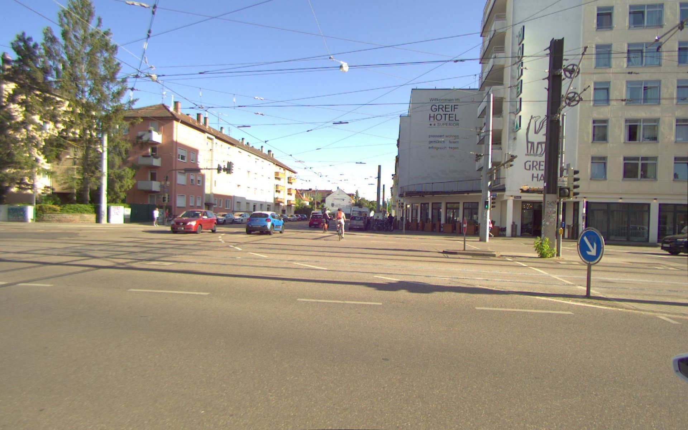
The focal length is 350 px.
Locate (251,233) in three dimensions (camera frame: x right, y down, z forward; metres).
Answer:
(-5.22, 0.84, 19.42)

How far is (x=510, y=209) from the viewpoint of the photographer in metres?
32.7

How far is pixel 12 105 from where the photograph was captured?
33.1 metres

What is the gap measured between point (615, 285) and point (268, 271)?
7.57 meters

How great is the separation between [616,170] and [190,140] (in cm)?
4575

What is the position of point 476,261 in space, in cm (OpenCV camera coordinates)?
(398, 129, 1080)

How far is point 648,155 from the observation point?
90.4 feet

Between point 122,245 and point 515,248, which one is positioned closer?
point 122,245

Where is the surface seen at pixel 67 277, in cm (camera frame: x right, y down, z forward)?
(-520, 106, 657)

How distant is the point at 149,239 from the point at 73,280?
847 cm

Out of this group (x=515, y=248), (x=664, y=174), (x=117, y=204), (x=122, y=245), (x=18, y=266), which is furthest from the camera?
(x=117, y=204)

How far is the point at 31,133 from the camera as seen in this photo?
34.7 meters

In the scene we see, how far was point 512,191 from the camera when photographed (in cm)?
2928

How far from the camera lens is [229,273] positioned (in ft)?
25.0

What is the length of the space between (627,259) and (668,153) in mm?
21121

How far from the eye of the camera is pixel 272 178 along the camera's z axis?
7191 centimetres

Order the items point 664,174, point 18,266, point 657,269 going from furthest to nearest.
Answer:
point 664,174
point 657,269
point 18,266

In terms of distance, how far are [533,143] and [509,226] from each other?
22.1 feet

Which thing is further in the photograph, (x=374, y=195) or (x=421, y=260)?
(x=374, y=195)

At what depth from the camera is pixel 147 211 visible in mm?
38153

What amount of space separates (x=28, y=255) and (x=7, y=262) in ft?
3.33

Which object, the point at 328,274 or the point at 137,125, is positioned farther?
the point at 137,125

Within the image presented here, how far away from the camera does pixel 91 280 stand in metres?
6.36
